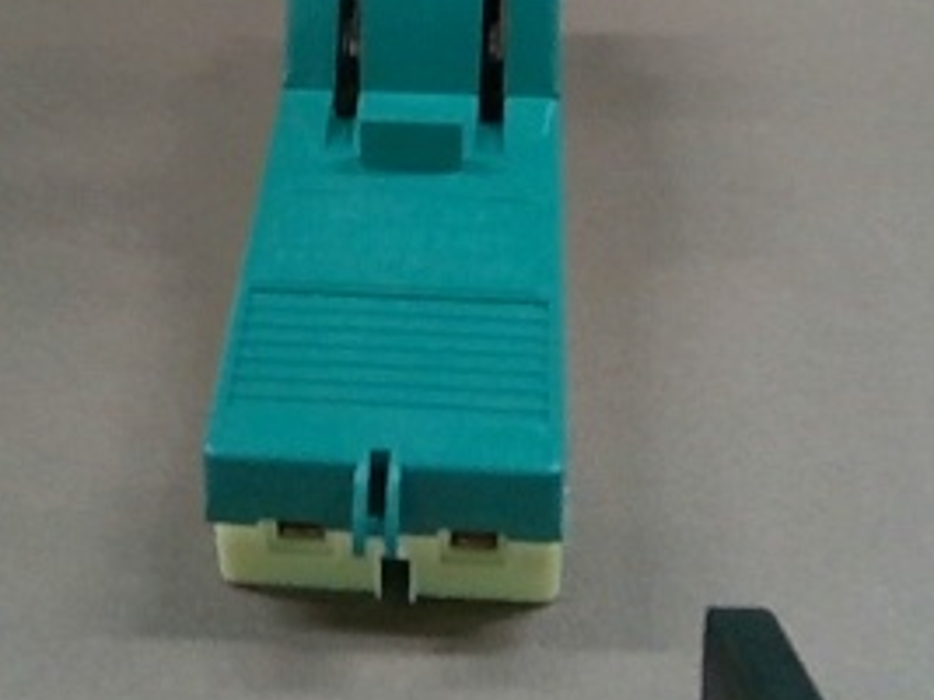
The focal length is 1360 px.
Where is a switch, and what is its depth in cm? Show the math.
Location: (404, 267)
Edges: (260, 196), (564, 196)
Apparent size = 564 - 260 = 304 px
Real size: about 4.2 cm
Depth = focal length * real size / apparent size = 1360 * 4.2 / 304 = 18.8 cm
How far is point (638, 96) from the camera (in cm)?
25.5
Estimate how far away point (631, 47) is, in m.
0.266
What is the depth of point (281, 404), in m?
0.164
